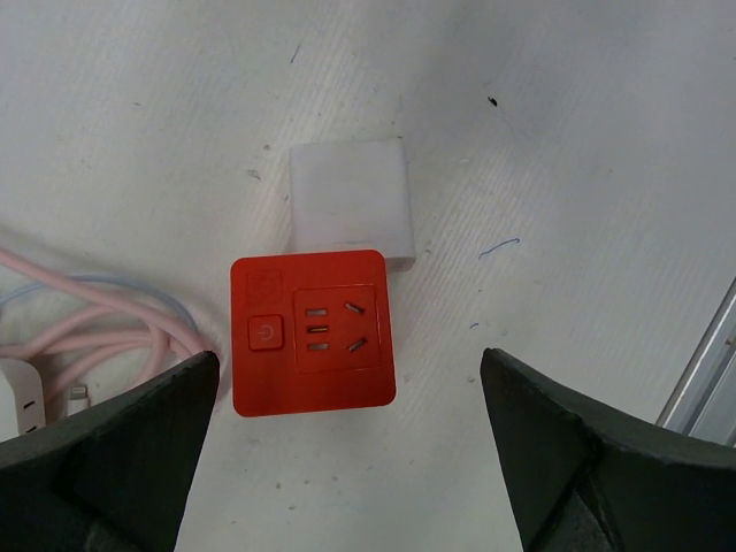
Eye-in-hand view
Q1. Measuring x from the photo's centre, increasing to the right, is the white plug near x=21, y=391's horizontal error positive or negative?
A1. negative

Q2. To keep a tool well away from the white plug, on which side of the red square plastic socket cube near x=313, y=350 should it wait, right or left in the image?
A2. right

